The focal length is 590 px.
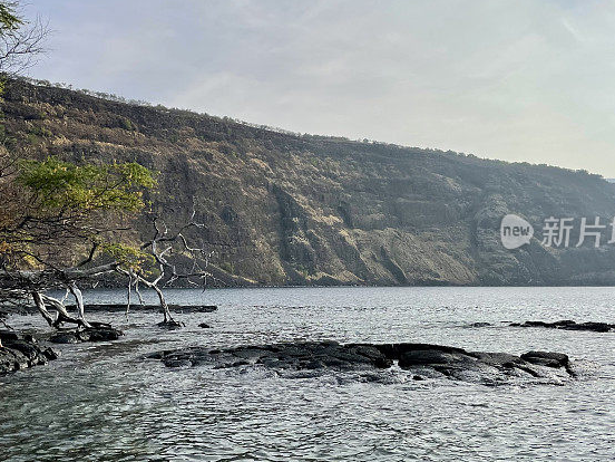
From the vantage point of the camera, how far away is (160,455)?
39.8 feet

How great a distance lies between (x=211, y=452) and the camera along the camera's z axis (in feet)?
41.0

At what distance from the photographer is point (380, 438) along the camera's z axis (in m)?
14.1

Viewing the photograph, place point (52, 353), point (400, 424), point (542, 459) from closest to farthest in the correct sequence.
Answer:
point (542, 459)
point (400, 424)
point (52, 353)

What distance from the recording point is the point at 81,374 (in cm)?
2245

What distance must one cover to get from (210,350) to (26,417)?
1381cm

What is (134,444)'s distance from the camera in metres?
13.0

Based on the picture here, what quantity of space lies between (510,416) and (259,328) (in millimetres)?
30235

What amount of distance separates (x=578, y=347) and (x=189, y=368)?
2271cm

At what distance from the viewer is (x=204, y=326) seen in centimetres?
4474

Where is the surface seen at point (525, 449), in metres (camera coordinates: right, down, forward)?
(4.81, 4.81, 13.12)

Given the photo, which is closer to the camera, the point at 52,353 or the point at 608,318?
the point at 52,353

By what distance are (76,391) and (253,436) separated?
8.12 meters

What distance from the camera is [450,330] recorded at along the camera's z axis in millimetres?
45920

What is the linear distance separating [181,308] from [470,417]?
50.0 metres

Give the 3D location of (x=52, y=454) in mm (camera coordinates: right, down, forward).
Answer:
(-5208, 4569, 12068)

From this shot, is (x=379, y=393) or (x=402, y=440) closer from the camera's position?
(x=402, y=440)

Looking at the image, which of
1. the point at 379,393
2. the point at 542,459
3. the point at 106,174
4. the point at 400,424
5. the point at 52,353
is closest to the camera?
the point at 542,459

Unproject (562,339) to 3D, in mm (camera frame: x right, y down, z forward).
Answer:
(16805, 7174, 39287)

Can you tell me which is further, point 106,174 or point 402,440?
point 106,174

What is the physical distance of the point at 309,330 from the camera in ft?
144

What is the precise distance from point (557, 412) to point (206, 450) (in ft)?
33.7

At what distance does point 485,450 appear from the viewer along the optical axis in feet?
42.8
